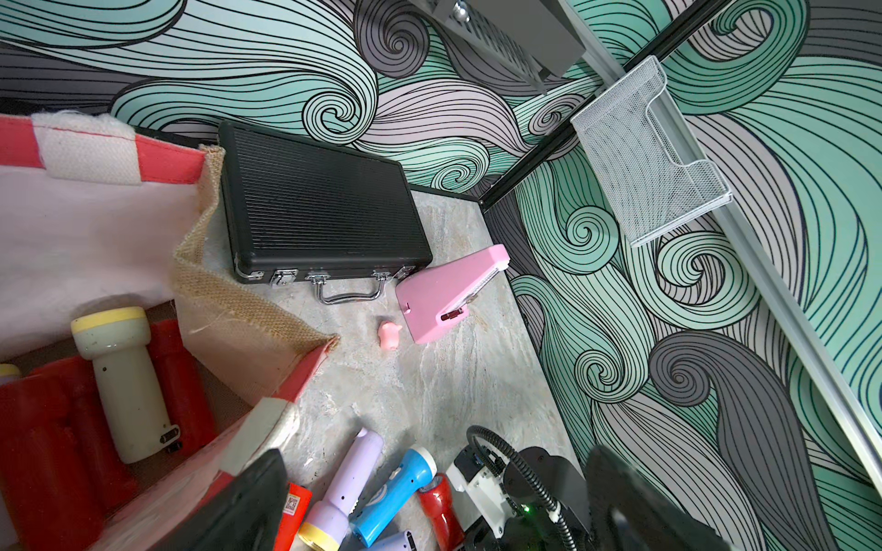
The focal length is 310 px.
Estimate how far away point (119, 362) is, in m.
0.262
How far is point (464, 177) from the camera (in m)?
0.789
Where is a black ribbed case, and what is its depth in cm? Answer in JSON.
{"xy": [319, 205], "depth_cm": 45.3}
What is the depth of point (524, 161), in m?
0.772
